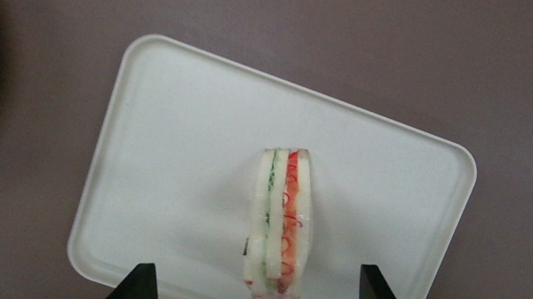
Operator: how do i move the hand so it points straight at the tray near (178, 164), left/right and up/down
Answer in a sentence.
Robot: For the TCP to aim directly at the tray near (178, 164), the required in-plane correction is 10.1 cm to the left and 1.3 cm up.
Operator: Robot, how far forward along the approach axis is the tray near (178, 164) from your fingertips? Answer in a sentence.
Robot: Counting only the direction the gripper points, the tray near (178, 164) is ahead of the jaw tips by 20.3 cm.
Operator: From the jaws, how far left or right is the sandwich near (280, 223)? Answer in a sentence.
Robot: For the fingers to line up with the sandwich near (280, 223), the hand should shift 0.7 cm to the right.
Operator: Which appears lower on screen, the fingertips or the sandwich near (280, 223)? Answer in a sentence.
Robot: In the picture, the fingertips appear lower than the sandwich near (280, 223).
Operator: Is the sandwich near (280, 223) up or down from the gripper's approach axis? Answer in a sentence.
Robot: In the gripper's frame, the vertical direction toward the sandwich near (280, 223) is down.
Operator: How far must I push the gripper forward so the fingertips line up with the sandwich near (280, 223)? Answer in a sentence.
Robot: For the fingertips to be even with the sandwich near (280, 223), the arm must advance 14.8 cm.
